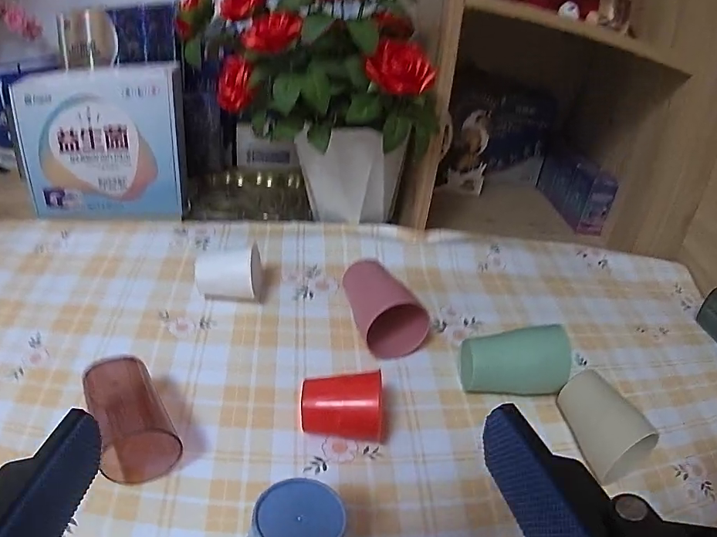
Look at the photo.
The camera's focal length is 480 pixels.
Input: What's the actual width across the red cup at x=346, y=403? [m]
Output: 0.068
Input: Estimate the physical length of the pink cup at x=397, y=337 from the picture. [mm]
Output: 117
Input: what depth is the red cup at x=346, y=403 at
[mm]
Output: 382
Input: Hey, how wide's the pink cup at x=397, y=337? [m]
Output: 0.064
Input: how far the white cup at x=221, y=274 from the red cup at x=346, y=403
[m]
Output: 0.220
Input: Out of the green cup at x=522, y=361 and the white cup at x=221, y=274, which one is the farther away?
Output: white cup
